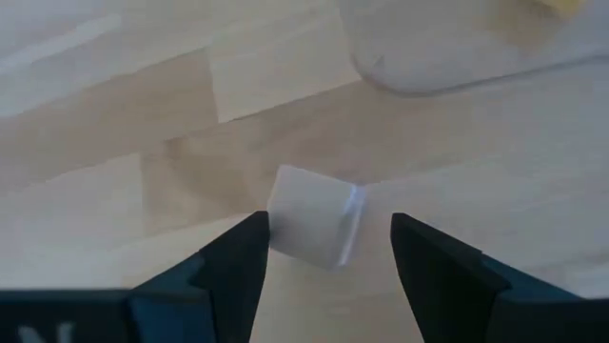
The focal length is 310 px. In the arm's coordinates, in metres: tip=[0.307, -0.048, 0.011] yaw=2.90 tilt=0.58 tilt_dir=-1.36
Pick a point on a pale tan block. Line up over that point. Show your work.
Pale tan block: pixel (309, 229)
Where the gripper would land: (332, 220)
Error right in the image ~ -0.007 m
Error up in the image ~ -0.003 m
Image right, in the arm's axes = (cos(yaw), sin(yaw)) = (cos(2.90), sin(2.90)) = (-0.971, 0.239)
Image up, in the arm's axes = (-sin(yaw), cos(yaw)) = (-0.239, -0.971)
Move = error right * image right + error up * image up = -0.007 * (-0.971, 0.239) + (-0.003) * (-0.239, -0.971) = (0.008, 0.001) m
Target = tip + move = (0.307, -0.048) + (0.008, 0.001) = (0.315, -0.047) m
Distance to move = sqrt(0.008**2 + 0.001**2) = 0.008 m
Lined up before moving (within 0.02 m)? 0.008 < 0.02, so yes
